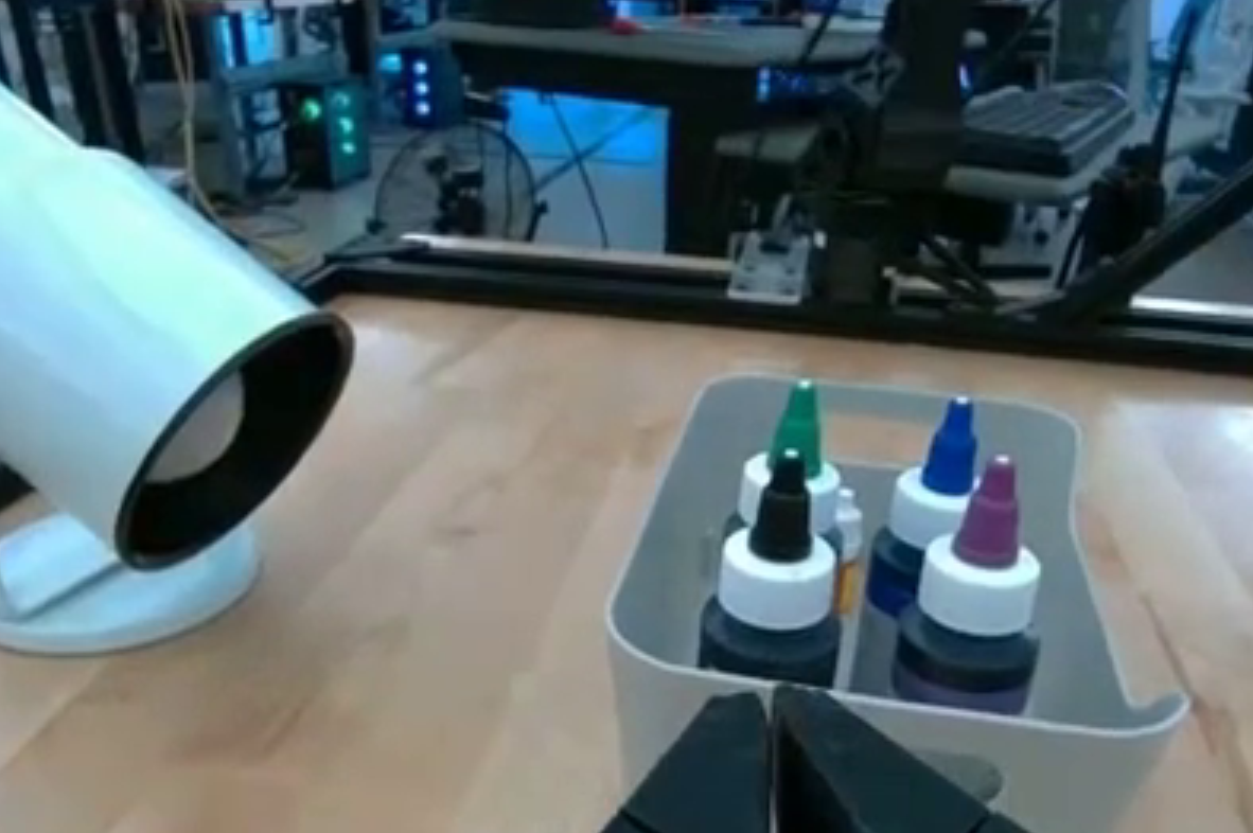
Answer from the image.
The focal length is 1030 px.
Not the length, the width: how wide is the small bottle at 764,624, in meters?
0.028
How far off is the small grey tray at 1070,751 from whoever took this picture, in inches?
9.2
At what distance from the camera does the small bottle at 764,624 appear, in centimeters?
24.9
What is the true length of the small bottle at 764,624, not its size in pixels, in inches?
1.9
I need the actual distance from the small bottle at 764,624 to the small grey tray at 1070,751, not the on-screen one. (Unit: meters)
0.075
